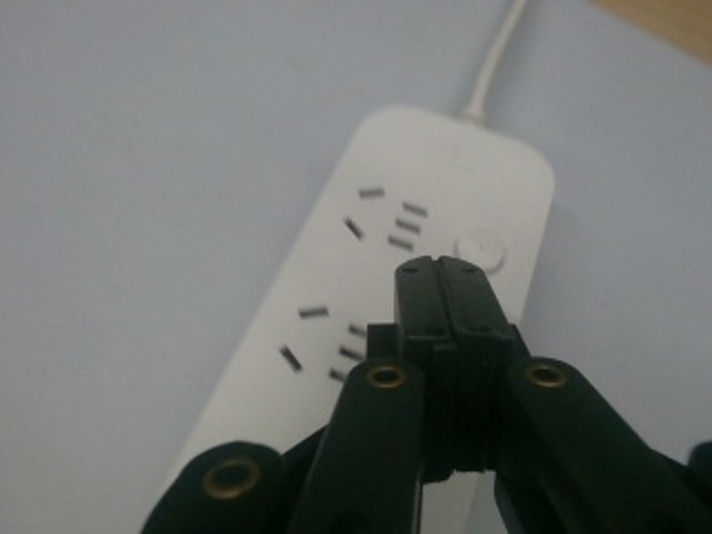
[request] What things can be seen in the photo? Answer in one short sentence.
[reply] A white power strip with a cord lies on a pale surface behind a black gripper.
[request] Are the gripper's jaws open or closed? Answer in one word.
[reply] Closed
[request] Report the depth value at the round power button at x=479, y=245. Round it.
[reply] It's roughly 14 centimeters from the lens.
[request] How far is the white power strip at x=379, y=256 from where the picture was taken? Round it.
[reply] Its depth is about 14 centimeters.
[request] Pixel x=147, y=243: more than 7 centimeters from the lens or not?
[reply] Yes
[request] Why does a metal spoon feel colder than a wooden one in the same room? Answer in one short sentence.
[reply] Metal conducts heat away from your hand faster than wood does.
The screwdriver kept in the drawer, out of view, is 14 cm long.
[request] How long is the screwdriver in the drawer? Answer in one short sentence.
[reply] The screwdriver is 14 cm long.
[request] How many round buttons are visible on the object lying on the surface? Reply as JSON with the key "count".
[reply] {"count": 1}
